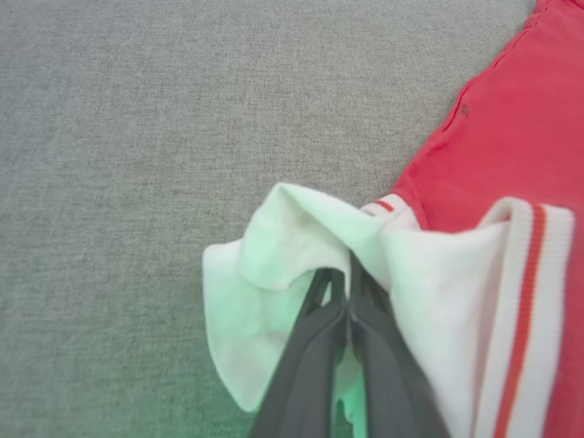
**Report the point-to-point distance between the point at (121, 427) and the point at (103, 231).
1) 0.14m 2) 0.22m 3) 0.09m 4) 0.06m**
4) 0.06m

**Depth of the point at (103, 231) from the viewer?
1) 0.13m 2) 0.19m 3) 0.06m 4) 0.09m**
1) 0.13m

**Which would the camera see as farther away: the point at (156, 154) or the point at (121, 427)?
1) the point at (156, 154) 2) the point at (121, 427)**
1) the point at (156, 154)

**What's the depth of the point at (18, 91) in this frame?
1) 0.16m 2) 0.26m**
1) 0.16m

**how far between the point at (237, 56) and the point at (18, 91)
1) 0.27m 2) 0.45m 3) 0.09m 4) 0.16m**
3) 0.09m

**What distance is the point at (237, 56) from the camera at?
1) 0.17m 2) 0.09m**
1) 0.17m

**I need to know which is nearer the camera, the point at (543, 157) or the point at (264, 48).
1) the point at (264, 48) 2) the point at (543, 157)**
2) the point at (543, 157)

